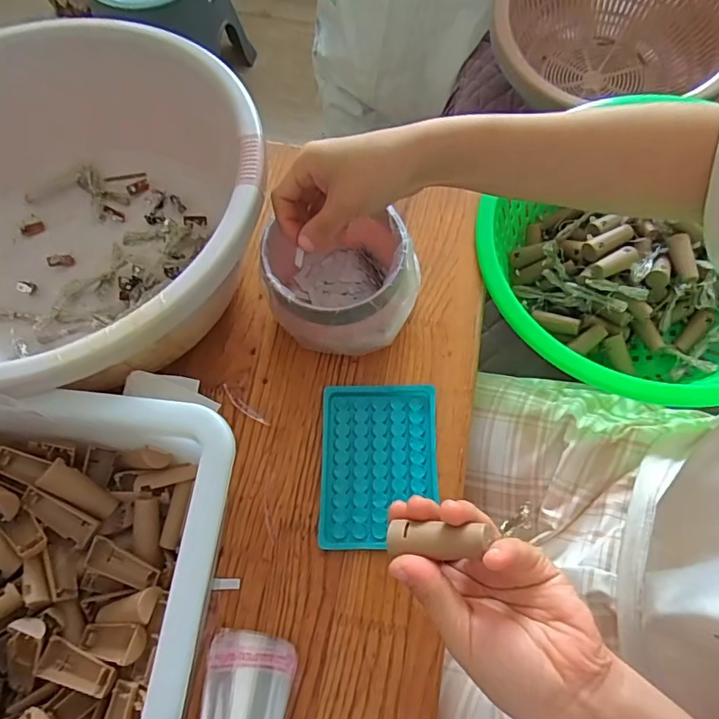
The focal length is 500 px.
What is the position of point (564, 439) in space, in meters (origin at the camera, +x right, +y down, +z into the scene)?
(0.178, 0.069, 0.429)

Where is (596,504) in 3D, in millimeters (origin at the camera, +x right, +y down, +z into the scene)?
(199, 121, 414)

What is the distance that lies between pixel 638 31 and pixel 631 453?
60.1 centimetres

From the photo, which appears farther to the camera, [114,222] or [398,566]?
[114,222]

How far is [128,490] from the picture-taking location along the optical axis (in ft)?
1.150

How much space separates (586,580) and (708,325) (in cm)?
30.7

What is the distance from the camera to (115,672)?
0.295 m

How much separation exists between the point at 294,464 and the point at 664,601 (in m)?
0.271

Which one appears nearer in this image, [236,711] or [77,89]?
[236,711]

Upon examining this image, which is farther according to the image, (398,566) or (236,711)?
(236,711)

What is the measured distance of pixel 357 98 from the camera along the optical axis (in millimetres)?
914

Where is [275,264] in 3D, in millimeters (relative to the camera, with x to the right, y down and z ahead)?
(-78, -88, 471)

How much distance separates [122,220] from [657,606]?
542mm

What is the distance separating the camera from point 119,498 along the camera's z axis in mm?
349

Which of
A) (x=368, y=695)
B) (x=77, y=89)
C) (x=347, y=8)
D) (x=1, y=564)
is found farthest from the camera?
(x=347, y=8)

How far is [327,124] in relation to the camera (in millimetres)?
1052

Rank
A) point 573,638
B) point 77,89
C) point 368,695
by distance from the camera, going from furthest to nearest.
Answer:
point 77,89 → point 368,695 → point 573,638

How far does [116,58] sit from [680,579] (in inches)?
22.94

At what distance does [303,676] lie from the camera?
14.01 inches

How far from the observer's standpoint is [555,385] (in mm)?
502

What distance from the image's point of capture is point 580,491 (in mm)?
419

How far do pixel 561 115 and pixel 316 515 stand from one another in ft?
1.099

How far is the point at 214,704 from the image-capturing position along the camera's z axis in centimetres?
34.3
